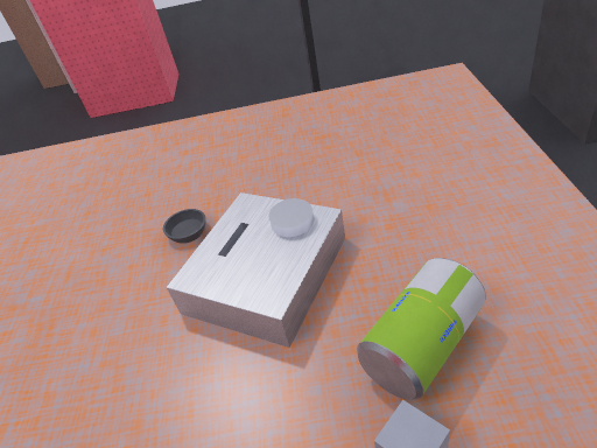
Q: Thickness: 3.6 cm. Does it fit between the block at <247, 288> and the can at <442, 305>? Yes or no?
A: Yes.
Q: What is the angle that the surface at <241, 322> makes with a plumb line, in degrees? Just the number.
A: 0
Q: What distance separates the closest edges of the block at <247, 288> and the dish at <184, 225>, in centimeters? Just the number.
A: 4.3
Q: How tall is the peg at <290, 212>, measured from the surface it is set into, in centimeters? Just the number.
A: 1.4
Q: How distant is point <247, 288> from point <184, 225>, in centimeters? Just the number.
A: 20.1
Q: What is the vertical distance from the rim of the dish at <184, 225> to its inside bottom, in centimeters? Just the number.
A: 1.2
